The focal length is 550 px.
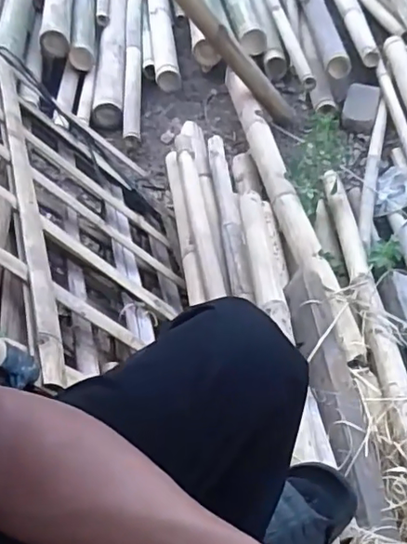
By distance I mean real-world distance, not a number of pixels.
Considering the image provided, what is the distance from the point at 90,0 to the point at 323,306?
5.145ft

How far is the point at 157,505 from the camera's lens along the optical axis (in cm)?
31.4

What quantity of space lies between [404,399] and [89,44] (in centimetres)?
156.4

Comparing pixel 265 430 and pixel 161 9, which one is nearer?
pixel 265 430

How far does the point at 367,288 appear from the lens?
110.7 cm

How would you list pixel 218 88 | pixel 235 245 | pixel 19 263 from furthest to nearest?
pixel 218 88, pixel 235 245, pixel 19 263

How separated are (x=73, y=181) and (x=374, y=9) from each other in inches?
56.56

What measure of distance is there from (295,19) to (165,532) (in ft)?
6.99

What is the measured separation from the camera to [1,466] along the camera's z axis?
31.4 centimetres

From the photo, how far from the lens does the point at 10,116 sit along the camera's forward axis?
111.7cm

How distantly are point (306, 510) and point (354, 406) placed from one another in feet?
0.88

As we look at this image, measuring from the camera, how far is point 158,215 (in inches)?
54.73

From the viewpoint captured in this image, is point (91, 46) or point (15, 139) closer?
point (15, 139)

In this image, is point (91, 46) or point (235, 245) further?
point (91, 46)

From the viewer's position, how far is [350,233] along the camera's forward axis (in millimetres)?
1271

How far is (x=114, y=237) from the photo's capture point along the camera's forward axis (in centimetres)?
112.7

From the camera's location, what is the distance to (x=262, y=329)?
411mm

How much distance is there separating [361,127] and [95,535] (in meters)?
1.54

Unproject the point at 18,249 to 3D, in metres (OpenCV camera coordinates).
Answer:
(-0.260, -0.027, 0.845)

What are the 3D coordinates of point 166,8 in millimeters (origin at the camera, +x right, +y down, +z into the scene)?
(-114, -897, 2064)

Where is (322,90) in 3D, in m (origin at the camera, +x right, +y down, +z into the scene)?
(0.380, -0.563, 1.776)

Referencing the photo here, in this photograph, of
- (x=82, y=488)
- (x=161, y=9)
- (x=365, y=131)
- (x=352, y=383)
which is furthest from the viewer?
(x=161, y=9)

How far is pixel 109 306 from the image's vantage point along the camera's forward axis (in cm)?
103.9
